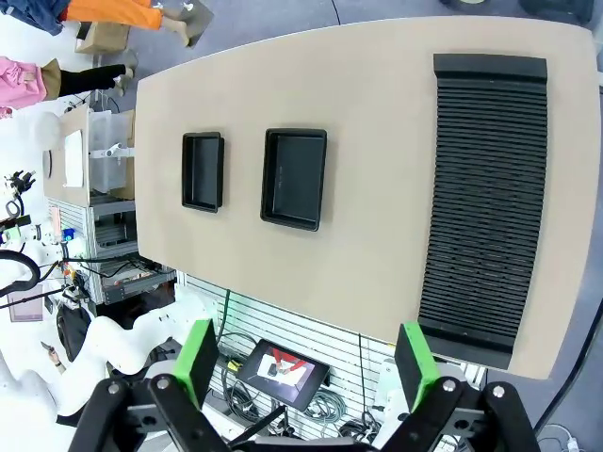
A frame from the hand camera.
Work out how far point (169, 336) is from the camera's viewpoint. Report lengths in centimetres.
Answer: The camera is 102.1 cm from point (169, 336).
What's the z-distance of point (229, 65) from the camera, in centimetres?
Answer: About 71.8 cm from the camera.
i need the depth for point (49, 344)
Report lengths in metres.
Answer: It's about 2.484 m away.
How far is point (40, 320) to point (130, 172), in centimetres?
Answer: Somewhere around 179.6 cm.
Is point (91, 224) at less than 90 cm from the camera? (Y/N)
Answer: N
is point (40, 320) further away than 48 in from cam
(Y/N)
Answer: Y
